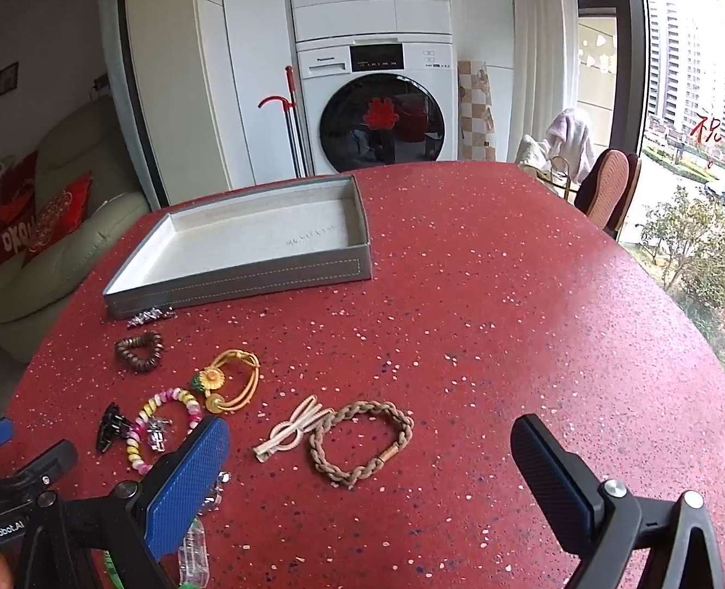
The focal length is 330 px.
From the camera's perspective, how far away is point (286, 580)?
11.7 centimetres

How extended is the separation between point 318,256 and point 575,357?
0.224m

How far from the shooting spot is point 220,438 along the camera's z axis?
0.324ft

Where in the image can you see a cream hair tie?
(291, 430)

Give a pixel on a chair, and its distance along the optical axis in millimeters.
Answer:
[610, 191], 638 millimeters

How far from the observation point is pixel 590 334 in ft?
0.736

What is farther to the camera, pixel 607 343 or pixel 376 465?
pixel 607 343

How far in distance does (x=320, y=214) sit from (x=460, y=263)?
202 mm

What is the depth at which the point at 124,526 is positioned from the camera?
4.5 cm

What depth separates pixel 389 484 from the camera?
15.8cm

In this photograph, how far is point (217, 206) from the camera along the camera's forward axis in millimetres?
451

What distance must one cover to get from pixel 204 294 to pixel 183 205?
0.380 m

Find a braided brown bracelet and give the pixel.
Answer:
(405, 425)

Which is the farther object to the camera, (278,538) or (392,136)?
(392,136)

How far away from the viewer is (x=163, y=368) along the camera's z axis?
241 millimetres

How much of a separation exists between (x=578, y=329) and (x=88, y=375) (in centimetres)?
45.1

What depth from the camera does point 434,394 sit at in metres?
0.203

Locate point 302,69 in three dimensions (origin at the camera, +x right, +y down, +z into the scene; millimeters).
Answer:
(-226, -855, 1039)

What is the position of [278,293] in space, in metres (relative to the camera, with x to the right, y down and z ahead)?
(-0.078, -0.001, 0.304)

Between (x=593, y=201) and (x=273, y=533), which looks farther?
(x=593, y=201)

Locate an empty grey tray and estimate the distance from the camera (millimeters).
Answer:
(237, 280), 290 millimeters
